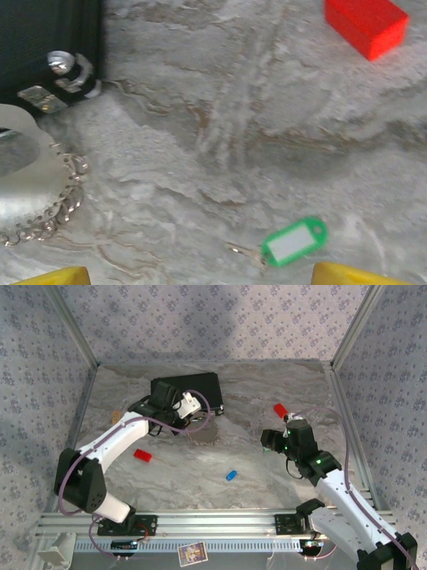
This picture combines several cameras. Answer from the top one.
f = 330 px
What lateral offset separates the green key seen at (292, 241) from the gripper's fingertips? A rough figure will do. Answer: Right 7 centimeters
Ignoring left-right and up-down, how far ahead of the fingers along the tool axis is the green key seen at (292, 241)? A rough figure will do. Answer: 12 centimeters
